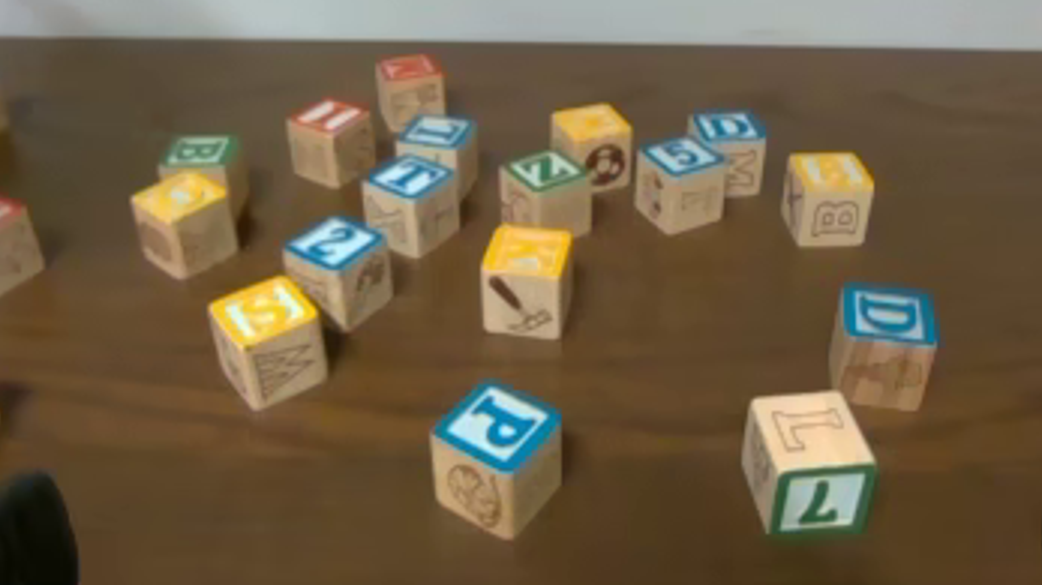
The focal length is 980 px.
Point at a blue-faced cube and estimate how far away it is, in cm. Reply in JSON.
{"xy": [496, 436], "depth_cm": 28.8}
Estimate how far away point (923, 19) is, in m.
0.602
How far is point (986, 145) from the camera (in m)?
0.503
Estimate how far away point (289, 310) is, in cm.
33.6
